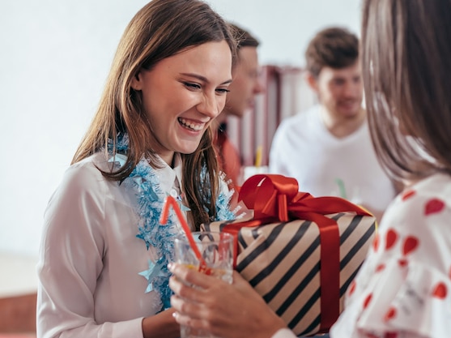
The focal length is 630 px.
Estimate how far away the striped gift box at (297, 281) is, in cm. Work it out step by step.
Endpoints: (237, 236), (374, 236)
Actual span ≈ 21.5 cm
Apparent span = 374 − 237 = 137 px
Distance from the camera = focal length × actual span ÷ apparent span = 630 × 21.5 ÷ 137 = 98.9 cm
